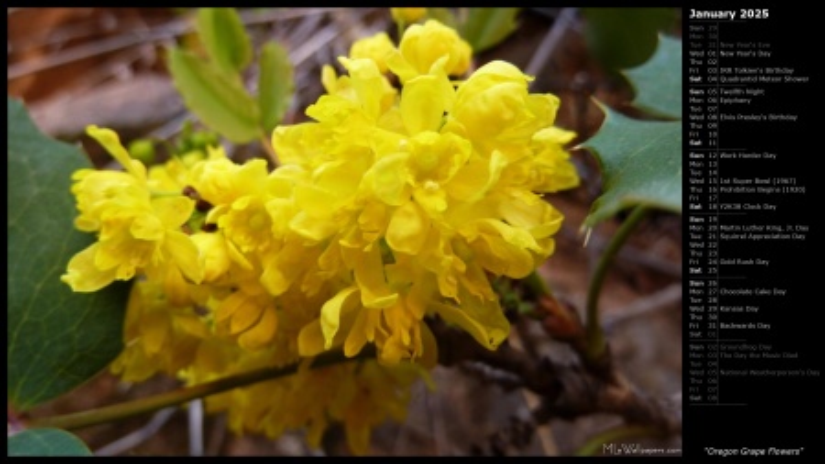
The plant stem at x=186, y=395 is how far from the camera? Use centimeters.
From the look of it, the plant stem at x=186, y=395 is 17.8 cm from the camera.
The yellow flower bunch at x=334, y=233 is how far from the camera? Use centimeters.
From the look of it, the yellow flower bunch at x=334, y=233 is 15.5 cm from the camera.
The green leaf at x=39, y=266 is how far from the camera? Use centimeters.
From the look of it, the green leaf at x=39, y=266 is 18.7 cm from the camera.
